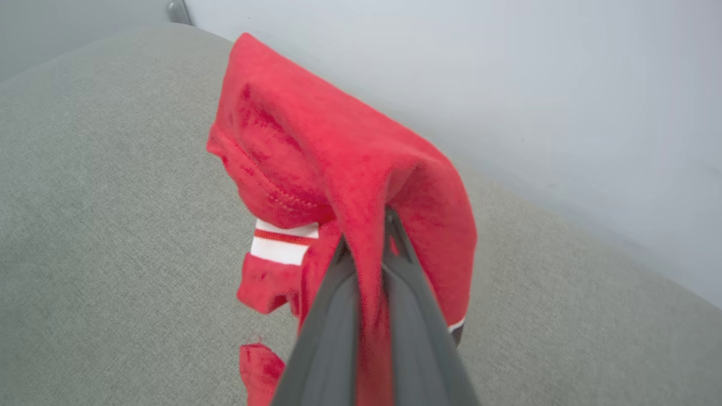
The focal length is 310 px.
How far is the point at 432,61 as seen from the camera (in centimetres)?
52.1

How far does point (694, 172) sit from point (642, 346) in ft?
0.928

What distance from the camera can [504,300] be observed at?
298 mm

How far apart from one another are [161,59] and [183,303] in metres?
0.414

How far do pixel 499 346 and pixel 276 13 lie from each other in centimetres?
74.5

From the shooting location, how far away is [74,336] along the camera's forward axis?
0.253 meters

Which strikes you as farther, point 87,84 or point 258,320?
point 87,84

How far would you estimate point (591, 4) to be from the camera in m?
0.351

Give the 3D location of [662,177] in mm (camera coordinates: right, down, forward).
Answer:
(446, -38, 420)

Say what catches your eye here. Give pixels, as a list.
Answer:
- garment (345, 145)

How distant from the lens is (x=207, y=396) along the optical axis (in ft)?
0.772

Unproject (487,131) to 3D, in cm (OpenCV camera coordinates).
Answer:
(23.0, -13.0, 54.3)

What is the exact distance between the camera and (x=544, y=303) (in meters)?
0.302

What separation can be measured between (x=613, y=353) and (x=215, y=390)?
1.190 feet

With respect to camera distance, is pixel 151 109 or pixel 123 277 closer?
pixel 123 277

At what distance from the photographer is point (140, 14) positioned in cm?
77.6

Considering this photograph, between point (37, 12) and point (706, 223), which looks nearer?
point (706, 223)

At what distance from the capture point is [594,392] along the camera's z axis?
0.845ft
